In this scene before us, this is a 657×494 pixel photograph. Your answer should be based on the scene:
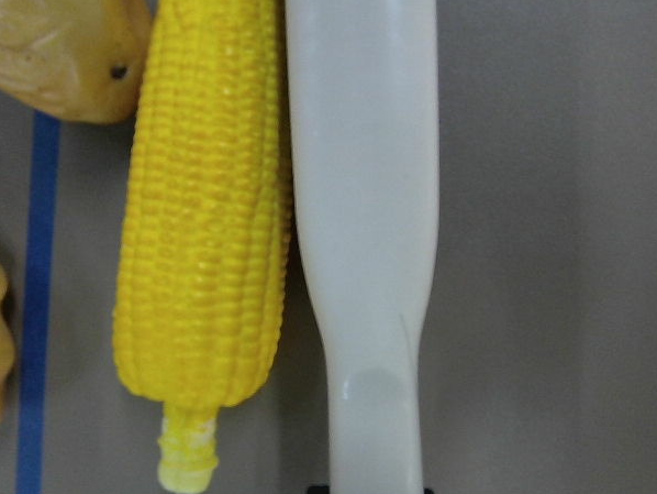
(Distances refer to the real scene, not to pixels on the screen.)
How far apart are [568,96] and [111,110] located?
0.510ft

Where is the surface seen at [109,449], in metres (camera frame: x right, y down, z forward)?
(-0.082, 0.076, 0.191)

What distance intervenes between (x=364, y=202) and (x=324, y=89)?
28mm

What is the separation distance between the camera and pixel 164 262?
0.468 ft

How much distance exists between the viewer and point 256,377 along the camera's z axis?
0.151m

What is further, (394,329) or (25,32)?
(25,32)

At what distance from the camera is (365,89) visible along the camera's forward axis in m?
0.115

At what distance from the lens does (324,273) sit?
0.397 feet

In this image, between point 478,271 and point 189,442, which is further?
point 478,271

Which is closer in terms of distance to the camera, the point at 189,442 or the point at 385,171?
the point at 385,171

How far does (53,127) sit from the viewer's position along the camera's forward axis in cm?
18.6

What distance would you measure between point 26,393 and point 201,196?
0.380ft

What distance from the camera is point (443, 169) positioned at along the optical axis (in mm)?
182

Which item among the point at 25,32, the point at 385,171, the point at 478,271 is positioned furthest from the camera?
the point at 478,271

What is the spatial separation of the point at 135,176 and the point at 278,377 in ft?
0.288

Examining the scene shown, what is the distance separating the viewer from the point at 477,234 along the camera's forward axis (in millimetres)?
182

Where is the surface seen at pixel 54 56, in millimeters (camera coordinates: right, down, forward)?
(-79, -55, 146)

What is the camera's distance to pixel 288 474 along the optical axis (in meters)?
0.189

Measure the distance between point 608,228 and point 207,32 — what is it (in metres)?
0.148

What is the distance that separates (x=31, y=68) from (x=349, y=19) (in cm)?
9.6

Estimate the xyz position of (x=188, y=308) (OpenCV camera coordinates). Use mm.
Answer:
(-39, 17, 141)

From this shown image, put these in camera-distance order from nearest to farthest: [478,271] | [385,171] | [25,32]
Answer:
1. [385,171]
2. [25,32]
3. [478,271]

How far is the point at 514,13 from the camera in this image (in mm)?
178
